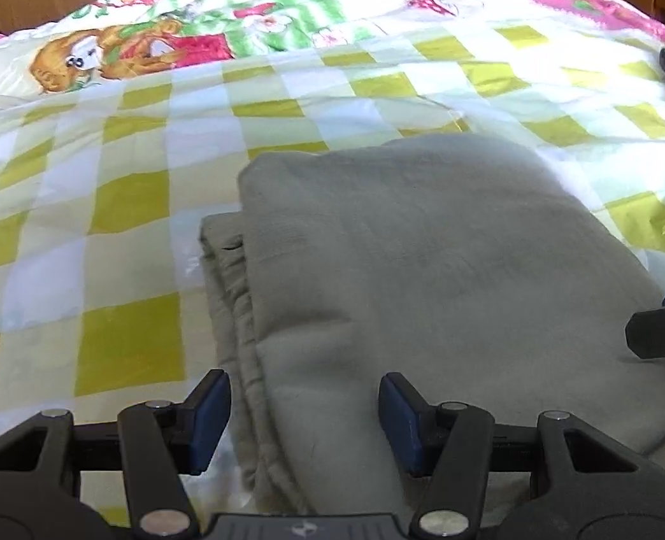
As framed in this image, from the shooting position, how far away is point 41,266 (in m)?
0.252

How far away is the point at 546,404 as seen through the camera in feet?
0.484

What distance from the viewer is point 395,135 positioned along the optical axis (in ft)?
1.090

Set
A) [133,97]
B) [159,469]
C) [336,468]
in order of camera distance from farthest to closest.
[133,97] > [336,468] > [159,469]

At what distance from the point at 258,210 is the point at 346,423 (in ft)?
0.310

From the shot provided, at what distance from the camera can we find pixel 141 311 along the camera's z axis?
226mm

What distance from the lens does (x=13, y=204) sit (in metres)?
0.304

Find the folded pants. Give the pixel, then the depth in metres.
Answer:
(427,275), 0.189 metres

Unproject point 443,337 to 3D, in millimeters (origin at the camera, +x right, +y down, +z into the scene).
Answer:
(41, 25, 171)

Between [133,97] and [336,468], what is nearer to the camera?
[336,468]

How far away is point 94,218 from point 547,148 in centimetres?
31.9

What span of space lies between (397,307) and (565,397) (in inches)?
2.80

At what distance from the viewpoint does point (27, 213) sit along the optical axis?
29.1 centimetres

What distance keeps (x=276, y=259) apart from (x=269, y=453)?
7.1 centimetres

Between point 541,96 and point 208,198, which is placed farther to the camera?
point 541,96

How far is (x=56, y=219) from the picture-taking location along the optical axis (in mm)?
283

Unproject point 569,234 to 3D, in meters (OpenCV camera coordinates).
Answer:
(0.118, -0.018, 0.215)

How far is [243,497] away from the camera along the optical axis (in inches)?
6.18
